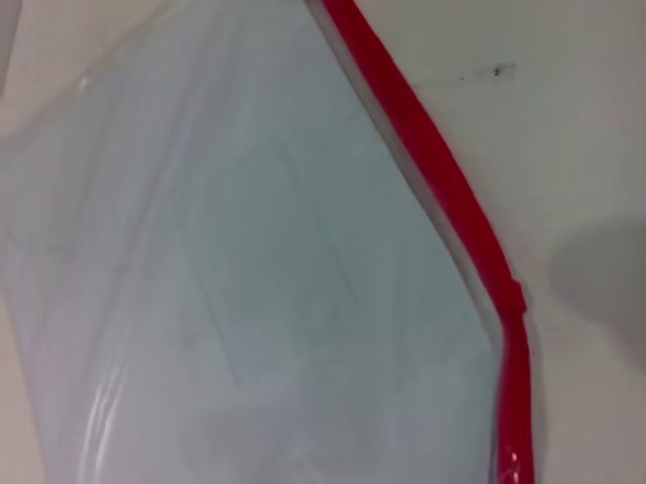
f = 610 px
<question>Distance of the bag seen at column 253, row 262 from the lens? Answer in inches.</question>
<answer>Approximately 10.7 inches.</answer>
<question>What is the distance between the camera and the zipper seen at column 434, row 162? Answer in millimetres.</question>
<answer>It's about 241 millimetres away.</answer>
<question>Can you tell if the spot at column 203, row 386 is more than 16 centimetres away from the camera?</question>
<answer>Yes.</answer>
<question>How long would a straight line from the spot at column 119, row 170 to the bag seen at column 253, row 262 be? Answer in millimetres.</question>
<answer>Best guess: 105 millimetres.</answer>
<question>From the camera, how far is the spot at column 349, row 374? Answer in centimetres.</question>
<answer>Depth: 23.9 centimetres.</answer>
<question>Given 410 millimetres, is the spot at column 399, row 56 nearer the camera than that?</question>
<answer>Yes.</answer>
